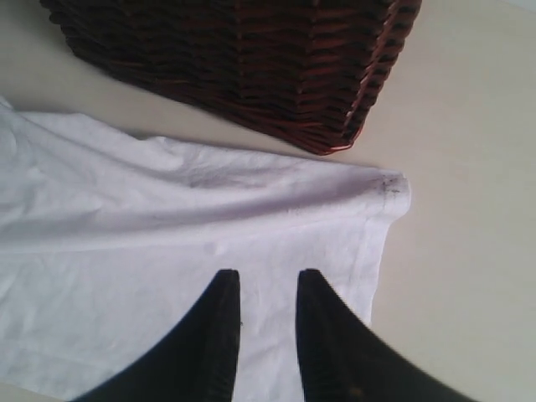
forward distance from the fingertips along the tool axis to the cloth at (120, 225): 20.3 centimeters
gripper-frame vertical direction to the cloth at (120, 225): down
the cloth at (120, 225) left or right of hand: left
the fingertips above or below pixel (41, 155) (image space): below
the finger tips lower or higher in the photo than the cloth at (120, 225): lower
